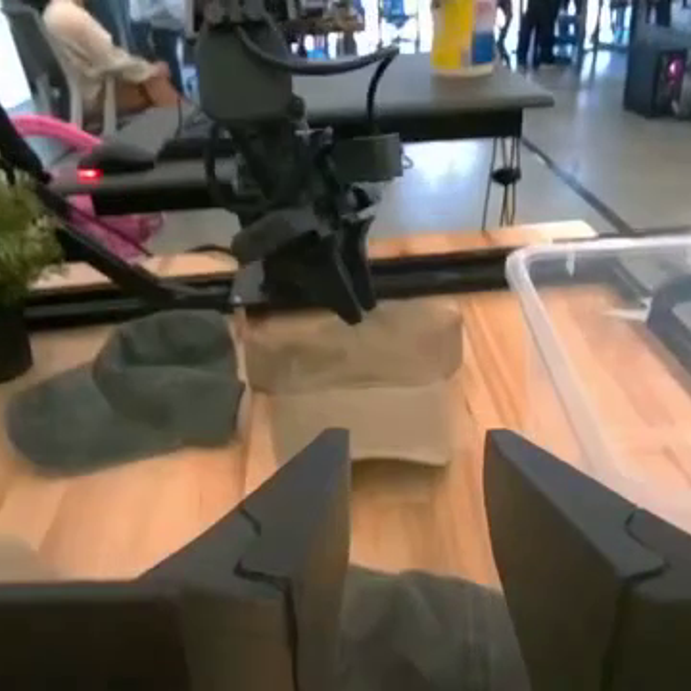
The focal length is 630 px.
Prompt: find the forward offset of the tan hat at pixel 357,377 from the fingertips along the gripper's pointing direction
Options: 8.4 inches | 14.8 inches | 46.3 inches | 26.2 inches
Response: 14.8 inches

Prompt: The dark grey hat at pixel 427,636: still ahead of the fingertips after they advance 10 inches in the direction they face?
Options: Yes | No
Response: No

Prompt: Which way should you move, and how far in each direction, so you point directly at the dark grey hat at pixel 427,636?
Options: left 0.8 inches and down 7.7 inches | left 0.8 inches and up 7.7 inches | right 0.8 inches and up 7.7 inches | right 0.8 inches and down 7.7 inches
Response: right 0.8 inches and down 7.7 inches

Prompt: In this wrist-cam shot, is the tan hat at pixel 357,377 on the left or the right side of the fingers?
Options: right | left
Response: left

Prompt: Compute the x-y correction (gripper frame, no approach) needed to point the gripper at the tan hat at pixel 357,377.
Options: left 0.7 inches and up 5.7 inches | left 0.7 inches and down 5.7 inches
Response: left 0.7 inches and down 5.7 inches

